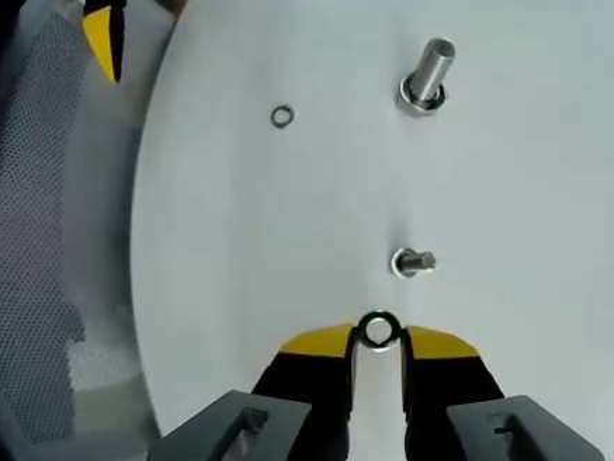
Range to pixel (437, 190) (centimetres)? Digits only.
19.1
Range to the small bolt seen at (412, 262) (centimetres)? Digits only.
16.6
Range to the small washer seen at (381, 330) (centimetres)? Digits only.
12.5
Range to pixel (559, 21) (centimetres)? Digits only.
20.0
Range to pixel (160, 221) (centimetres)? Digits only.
20.8
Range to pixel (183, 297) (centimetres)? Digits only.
20.0
